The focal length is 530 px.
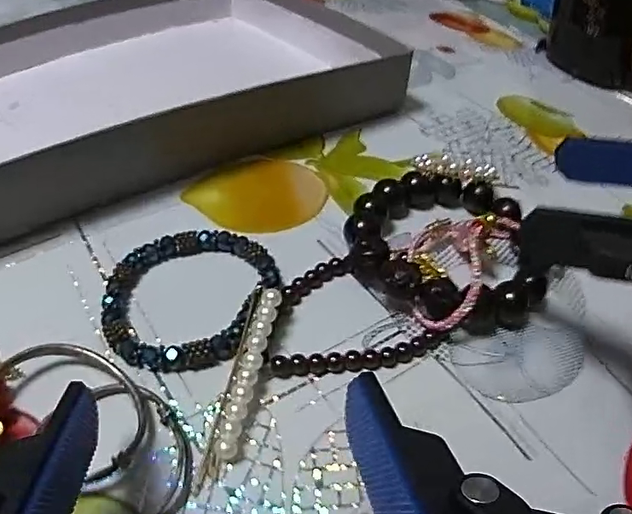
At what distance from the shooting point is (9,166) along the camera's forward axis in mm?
162

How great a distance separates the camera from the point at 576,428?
149 mm

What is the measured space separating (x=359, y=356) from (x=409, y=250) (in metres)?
0.050

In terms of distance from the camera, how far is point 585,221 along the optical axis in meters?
0.139

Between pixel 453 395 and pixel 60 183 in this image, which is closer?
pixel 453 395

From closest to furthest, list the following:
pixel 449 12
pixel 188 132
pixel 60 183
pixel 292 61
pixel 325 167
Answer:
pixel 60 183 → pixel 188 132 → pixel 325 167 → pixel 292 61 → pixel 449 12

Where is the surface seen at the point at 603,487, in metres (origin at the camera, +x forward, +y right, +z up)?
(0.134, 0.092, -0.069)

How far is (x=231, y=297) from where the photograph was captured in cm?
17.7

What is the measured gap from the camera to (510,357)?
169mm

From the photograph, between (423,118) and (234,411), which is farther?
(423,118)

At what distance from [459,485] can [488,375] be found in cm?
8.9

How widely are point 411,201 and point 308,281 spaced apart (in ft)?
0.223

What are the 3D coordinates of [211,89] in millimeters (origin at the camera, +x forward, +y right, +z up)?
(288, -58, 97)

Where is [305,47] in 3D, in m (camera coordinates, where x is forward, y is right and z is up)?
(0.338, -0.003, 0.142)

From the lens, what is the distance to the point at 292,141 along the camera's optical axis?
25.3 centimetres

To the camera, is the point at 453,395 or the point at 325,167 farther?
the point at 325,167

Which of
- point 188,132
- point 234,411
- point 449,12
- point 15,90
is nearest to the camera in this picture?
point 234,411

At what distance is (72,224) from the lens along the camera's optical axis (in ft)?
0.642

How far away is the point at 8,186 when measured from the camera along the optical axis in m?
0.167

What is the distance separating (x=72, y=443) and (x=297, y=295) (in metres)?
0.101

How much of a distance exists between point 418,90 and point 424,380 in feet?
0.711

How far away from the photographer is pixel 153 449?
0.431 ft
